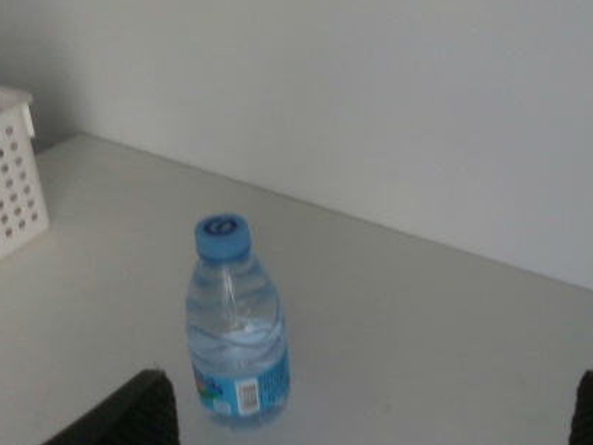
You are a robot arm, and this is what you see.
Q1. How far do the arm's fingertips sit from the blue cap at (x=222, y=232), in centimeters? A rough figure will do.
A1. 27 cm

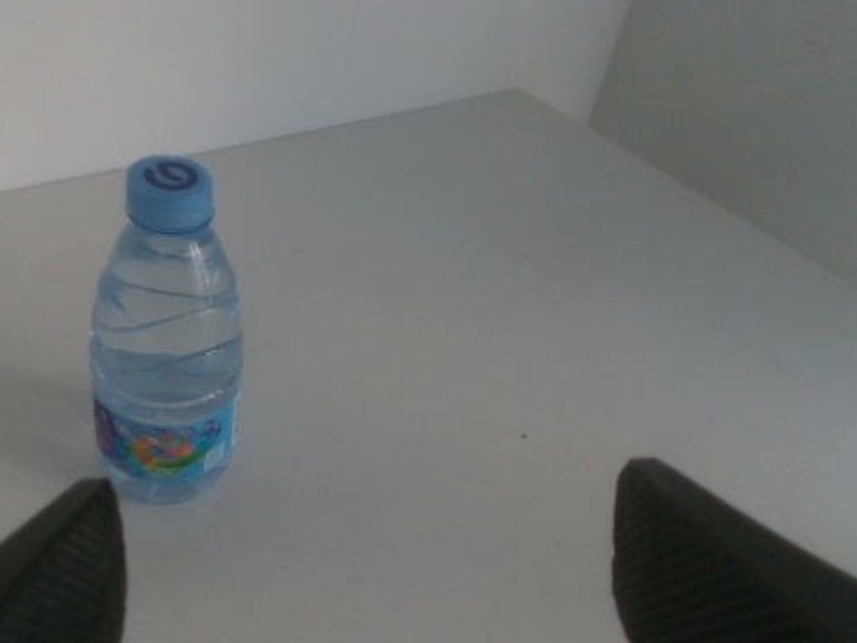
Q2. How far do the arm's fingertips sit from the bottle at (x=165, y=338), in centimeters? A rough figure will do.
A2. 22 cm

